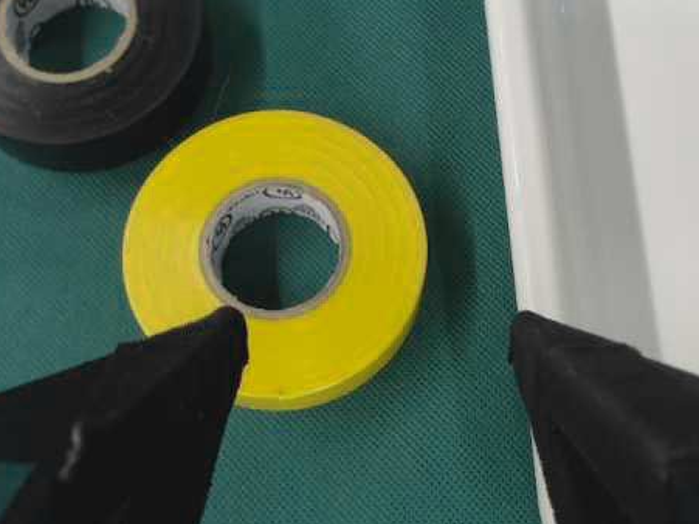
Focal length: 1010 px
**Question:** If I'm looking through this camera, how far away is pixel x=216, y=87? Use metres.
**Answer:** Roughly 0.280 metres.

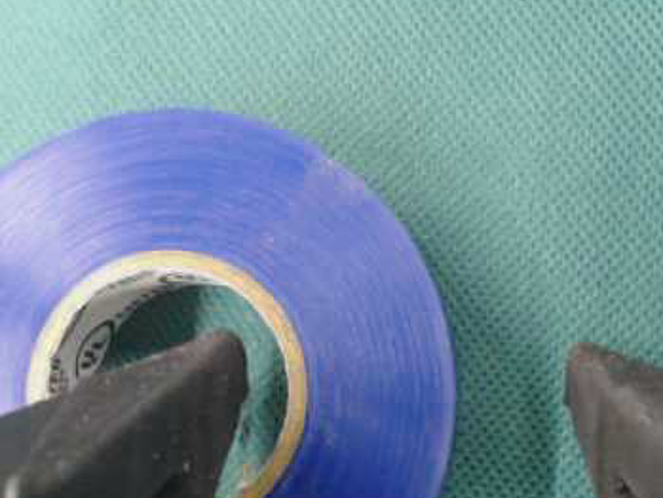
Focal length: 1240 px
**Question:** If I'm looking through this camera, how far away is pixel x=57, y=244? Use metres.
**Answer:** Roughly 0.164 metres.

